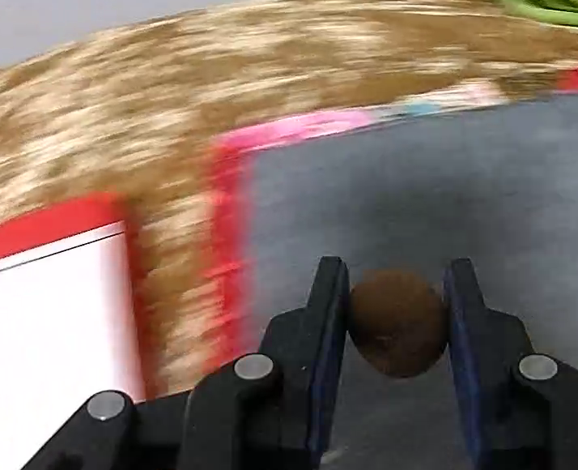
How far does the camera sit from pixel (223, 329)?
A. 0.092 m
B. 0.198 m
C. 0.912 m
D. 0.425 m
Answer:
B.
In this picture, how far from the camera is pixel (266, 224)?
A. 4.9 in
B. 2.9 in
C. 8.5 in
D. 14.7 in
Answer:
C.
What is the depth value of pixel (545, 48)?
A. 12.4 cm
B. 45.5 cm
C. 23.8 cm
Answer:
C.
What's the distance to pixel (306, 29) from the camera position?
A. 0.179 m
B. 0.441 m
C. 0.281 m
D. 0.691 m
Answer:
C.
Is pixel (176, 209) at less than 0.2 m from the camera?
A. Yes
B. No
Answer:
B.
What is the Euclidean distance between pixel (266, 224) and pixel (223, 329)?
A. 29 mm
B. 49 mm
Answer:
B.
